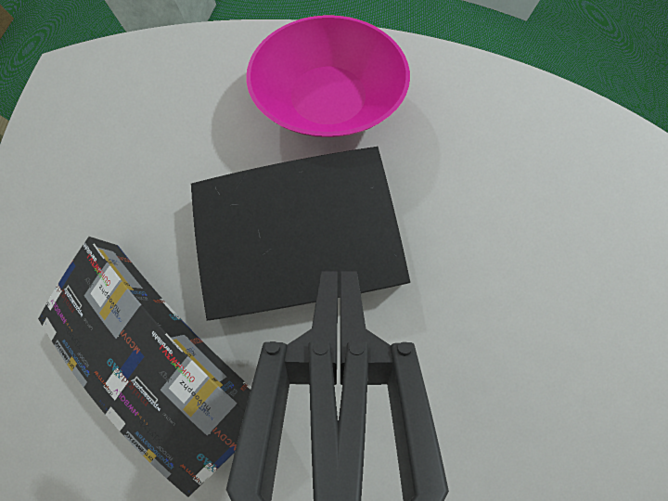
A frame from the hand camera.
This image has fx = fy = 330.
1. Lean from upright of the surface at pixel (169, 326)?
0 degrees.
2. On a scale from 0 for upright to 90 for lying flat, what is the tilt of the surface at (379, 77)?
42 degrees.
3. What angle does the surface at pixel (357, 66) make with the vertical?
45 degrees.
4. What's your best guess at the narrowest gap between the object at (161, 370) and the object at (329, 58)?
12.9 centimetres.
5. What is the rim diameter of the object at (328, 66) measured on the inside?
10.1 centimetres.
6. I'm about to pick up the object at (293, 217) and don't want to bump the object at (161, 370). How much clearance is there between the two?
1.8 centimetres.
